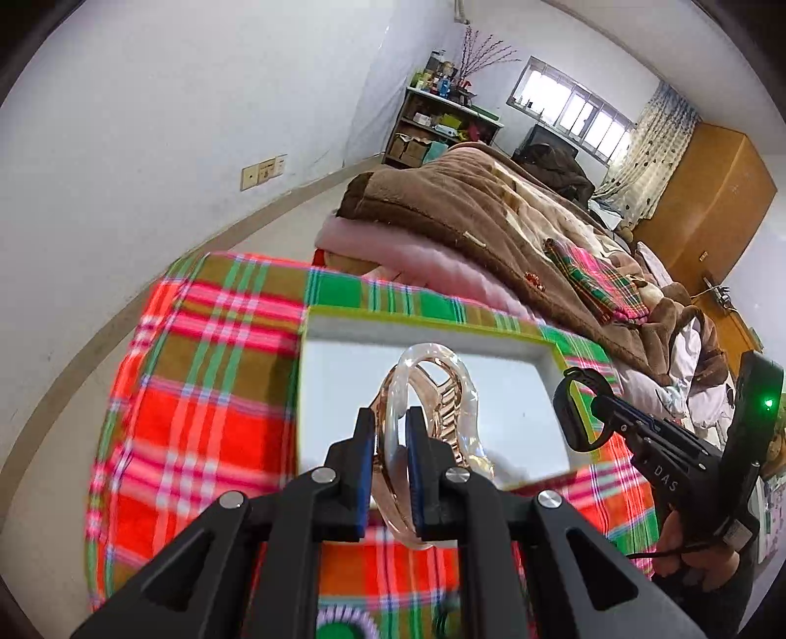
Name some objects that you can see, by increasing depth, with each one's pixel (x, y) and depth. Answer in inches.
- red plaid cloth: [202, 406], 7.2 in
- white box: [346, 356], 10.0 in
- brown blanket: [459, 200], 19.6 in
- red plaid cloth: [610, 295], 23.5 in
- wooden cabinet: [435, 107], 68.1 in

